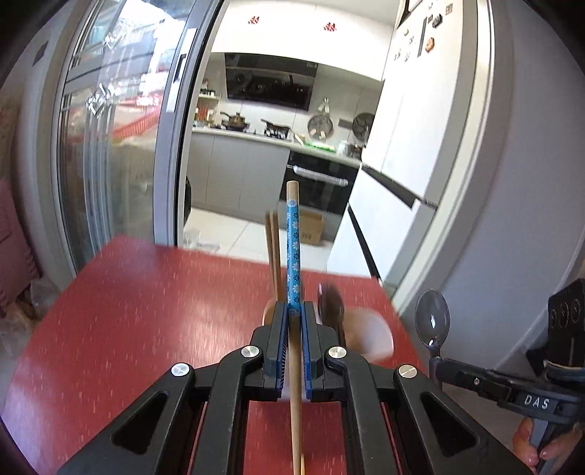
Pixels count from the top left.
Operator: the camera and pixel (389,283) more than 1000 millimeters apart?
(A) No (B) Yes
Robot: (A)
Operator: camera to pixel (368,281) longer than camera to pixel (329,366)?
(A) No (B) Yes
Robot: (B)
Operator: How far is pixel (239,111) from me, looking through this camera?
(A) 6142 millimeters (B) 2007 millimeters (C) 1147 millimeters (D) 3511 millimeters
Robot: (B)
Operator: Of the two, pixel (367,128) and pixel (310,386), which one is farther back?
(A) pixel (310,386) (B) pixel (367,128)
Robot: (B)
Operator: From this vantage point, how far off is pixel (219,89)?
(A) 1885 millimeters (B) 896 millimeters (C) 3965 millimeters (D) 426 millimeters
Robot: (A)
